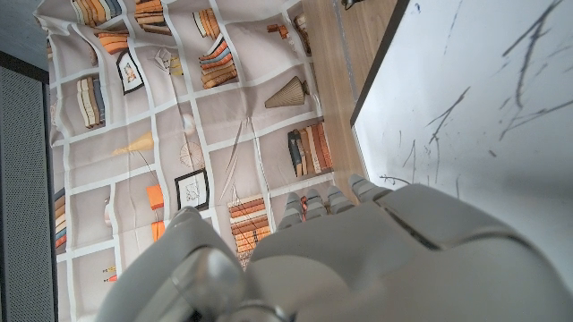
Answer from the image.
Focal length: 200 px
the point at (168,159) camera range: 0.58 meters.
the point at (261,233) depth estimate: 0.55 meters.
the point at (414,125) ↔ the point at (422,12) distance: 0.07 meters.
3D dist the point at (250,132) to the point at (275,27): 0.31 meters.
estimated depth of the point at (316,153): 0.57 meters.
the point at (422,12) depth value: 0.13 meters.
